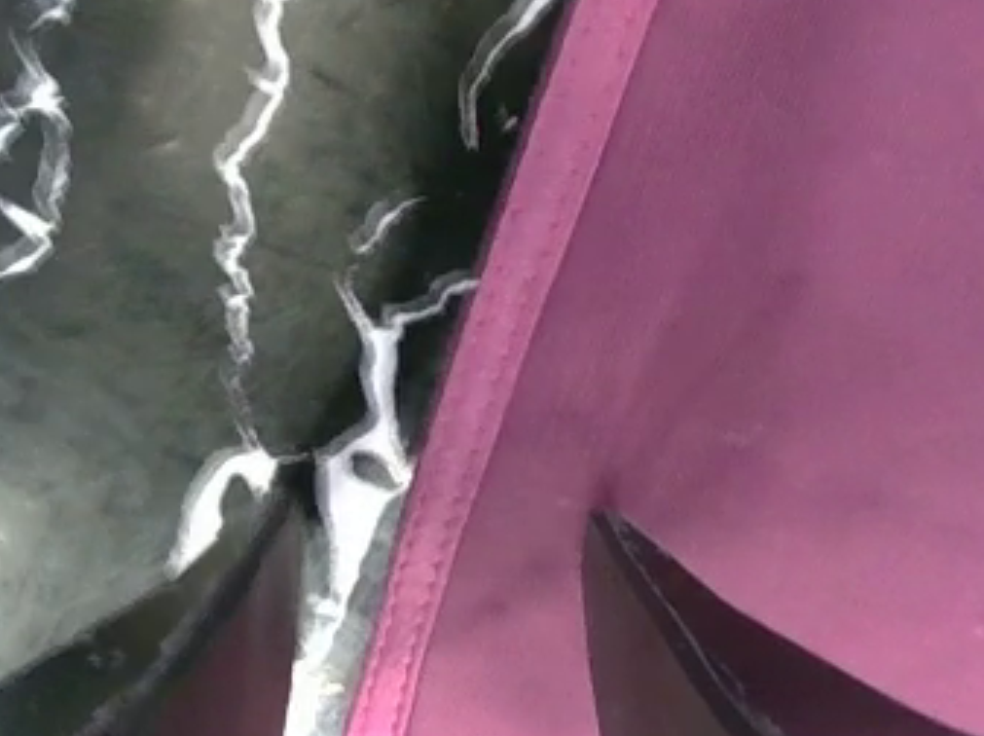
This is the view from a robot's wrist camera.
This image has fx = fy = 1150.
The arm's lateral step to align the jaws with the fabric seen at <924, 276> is 2.3 in to the right.
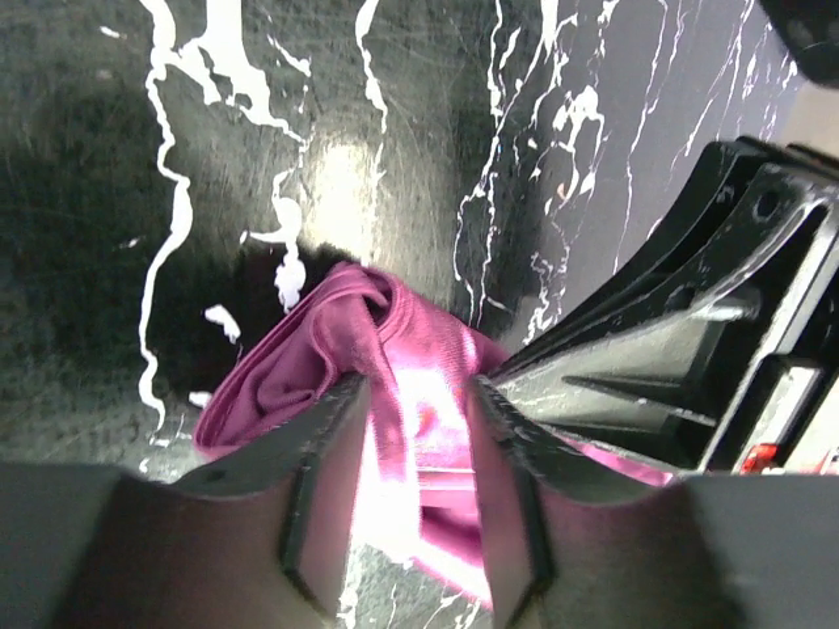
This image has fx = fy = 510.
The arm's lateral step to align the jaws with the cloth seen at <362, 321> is 0.5 in to the left.
